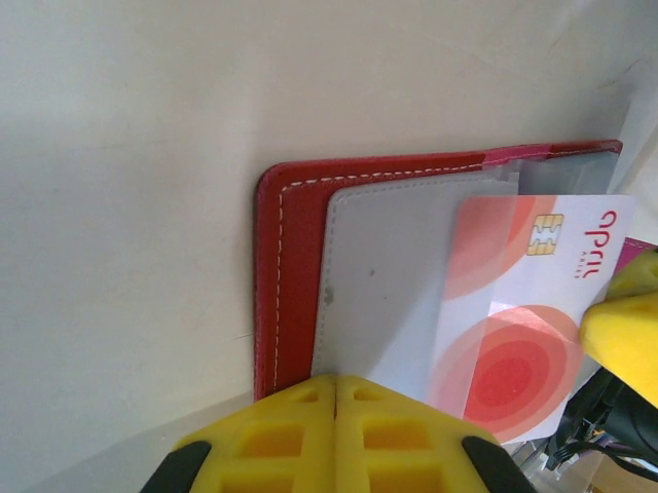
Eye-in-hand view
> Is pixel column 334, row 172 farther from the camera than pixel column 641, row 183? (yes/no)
No.
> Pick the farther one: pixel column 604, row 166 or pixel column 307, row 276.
Pixel column 604, row 166.
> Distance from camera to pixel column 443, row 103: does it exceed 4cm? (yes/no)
Yes.
